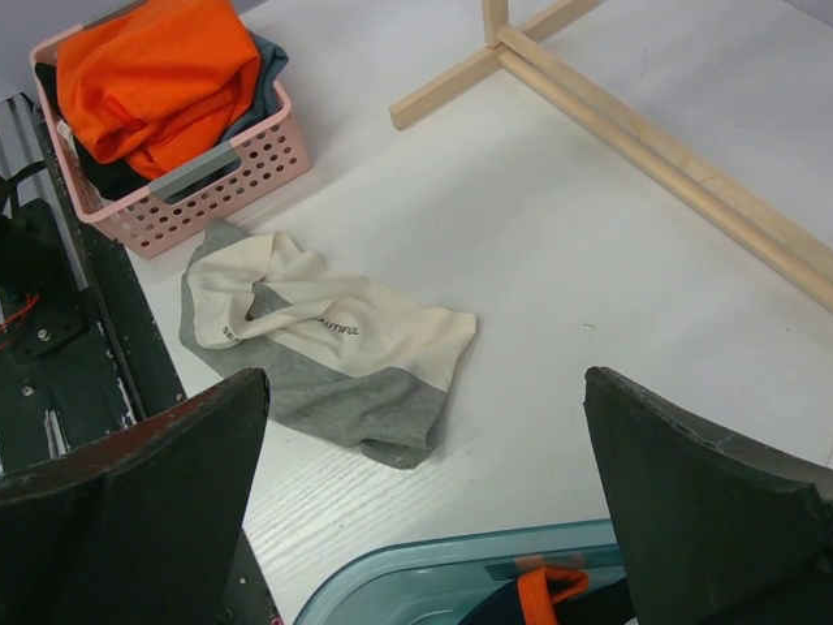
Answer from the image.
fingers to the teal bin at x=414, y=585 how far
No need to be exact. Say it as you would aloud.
twenty-three centimetres
